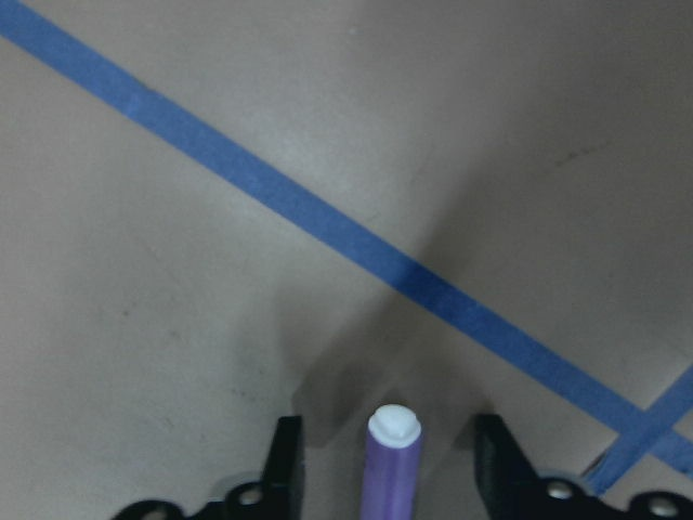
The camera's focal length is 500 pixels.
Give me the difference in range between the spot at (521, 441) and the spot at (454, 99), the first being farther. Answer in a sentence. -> With the spot at (454, 99) set to zero depth, the spot at (521, 441) sits at 3.0 centimeters.
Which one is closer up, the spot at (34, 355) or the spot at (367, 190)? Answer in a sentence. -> Between the spot at (367, 190) and the spot at (34, 355), the nearer to the camera turns out to be the spot at (367, 190).
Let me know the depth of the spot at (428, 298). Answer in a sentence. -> In camera coordinates, the spot at (428, 298) has a depth of 14.0 centimeters.
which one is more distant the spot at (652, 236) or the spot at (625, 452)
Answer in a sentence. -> In terms of distance to the camera, between the spot at (652, 236) and the spot at (625, 452) the larger belongs to the spot at (625, 452).
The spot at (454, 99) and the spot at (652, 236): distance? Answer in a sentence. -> A string stretched from the spot at (454, 99) to the spot at (652, 236) would measure 6.3 centimeters.
